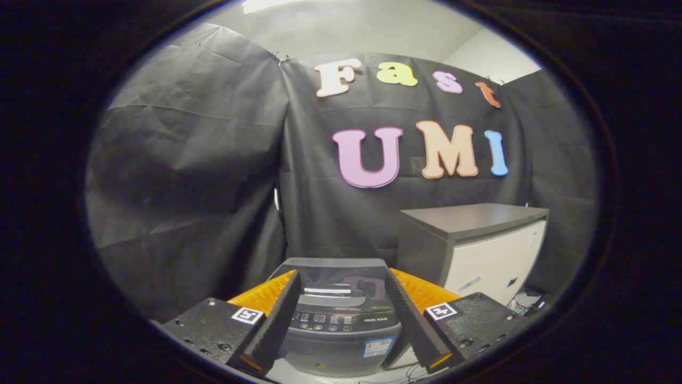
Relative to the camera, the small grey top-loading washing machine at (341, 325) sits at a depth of 29 cm.
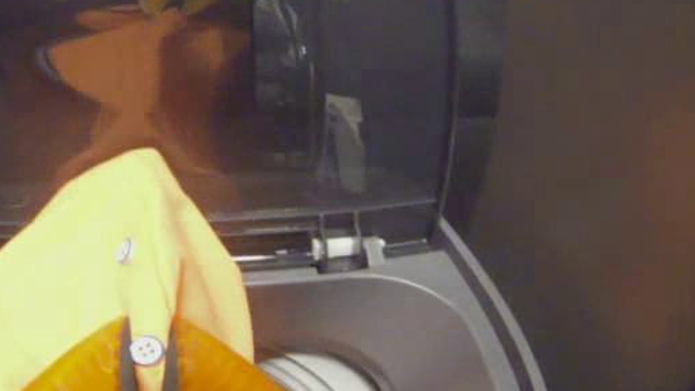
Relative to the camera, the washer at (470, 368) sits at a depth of 21 cm.
